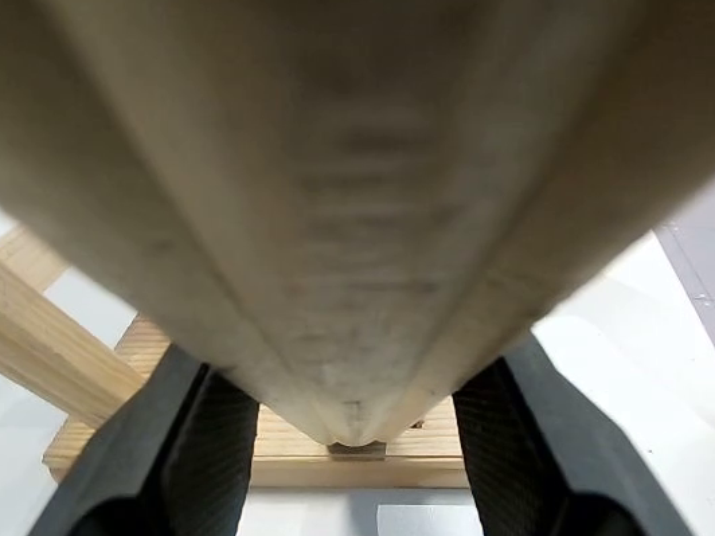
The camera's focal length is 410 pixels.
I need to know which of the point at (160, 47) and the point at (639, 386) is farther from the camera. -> The point at (639, 386)
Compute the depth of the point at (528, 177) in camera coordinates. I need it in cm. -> Around 4.0 cm
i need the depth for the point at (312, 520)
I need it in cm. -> Around 18.1 cm
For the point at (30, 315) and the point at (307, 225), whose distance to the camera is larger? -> The point at (30, 315)
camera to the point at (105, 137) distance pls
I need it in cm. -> Around 3.5 cm
